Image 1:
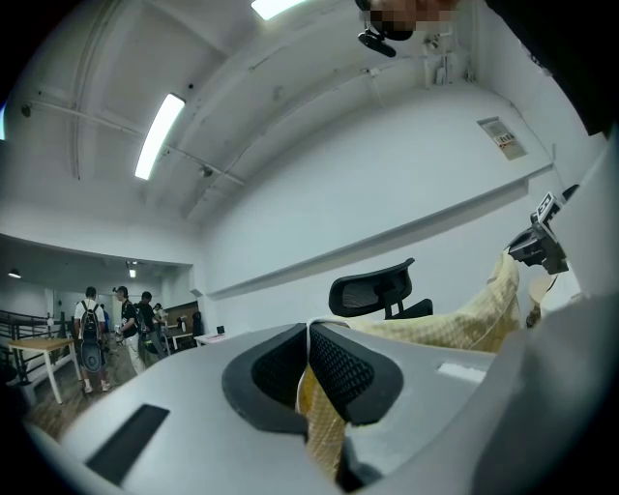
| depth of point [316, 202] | 1.53 metres |
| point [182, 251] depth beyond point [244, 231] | 0.38 metres |
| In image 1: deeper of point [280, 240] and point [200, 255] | point [200, 255] |
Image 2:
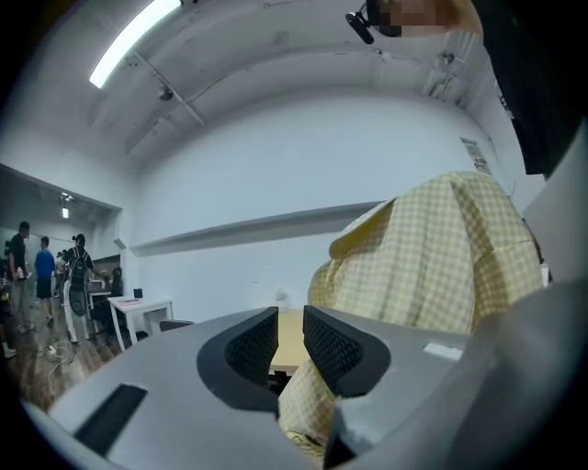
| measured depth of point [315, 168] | 1.03 metres |
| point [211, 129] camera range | 1.38 metres |
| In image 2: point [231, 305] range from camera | 1.16 metres |
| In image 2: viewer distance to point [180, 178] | 1.35 metres |
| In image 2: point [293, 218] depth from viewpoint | 1.11 metres |
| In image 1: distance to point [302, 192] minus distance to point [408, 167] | 0.55 metres |
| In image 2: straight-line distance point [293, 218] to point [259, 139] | 0.87 metres |
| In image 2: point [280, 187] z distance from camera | 1.06 metres |
